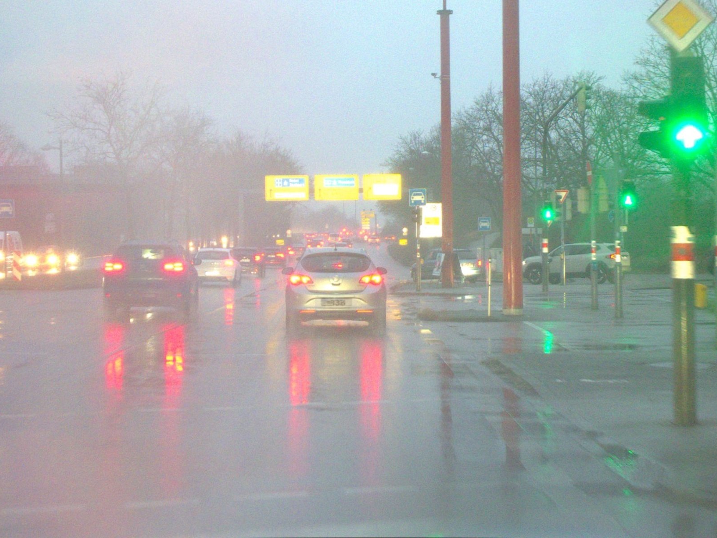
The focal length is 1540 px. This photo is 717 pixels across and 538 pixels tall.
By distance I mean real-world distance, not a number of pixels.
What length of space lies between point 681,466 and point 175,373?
22990 mm

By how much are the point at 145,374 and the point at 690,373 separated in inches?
915

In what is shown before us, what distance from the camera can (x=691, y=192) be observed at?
9597 mm

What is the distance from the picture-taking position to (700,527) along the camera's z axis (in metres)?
9.46

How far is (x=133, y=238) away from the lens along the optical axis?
3188 centimetres

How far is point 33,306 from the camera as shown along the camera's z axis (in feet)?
149

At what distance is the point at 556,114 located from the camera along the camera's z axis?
13.1 m

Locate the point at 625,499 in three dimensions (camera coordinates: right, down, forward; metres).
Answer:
(1.66, 1.42, 9.54)

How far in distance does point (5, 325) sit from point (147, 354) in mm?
14468

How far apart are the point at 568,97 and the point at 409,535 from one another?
5.87 meters

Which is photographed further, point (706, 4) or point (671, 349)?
point (706, 4)

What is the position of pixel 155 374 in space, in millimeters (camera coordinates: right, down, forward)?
(-4208, 2162, 31869)

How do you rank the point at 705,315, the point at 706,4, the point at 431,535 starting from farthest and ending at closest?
1. the point at 706,4
2. the point at 705,315
3. the point at 431,535

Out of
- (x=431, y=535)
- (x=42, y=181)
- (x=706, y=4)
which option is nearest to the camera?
(x=431, y=535)

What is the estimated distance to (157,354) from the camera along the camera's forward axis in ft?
105

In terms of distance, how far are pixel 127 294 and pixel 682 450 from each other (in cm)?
2344

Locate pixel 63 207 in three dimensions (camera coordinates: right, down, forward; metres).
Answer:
(-9.91, -2.06, 51.68)

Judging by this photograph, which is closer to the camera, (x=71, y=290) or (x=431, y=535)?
(x=431, y=535)

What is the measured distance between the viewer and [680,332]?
31.3ft

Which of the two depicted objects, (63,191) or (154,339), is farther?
(63,191)

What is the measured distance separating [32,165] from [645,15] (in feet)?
113

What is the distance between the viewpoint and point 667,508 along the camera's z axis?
9.53 metres

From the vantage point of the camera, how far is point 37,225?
4542 cm
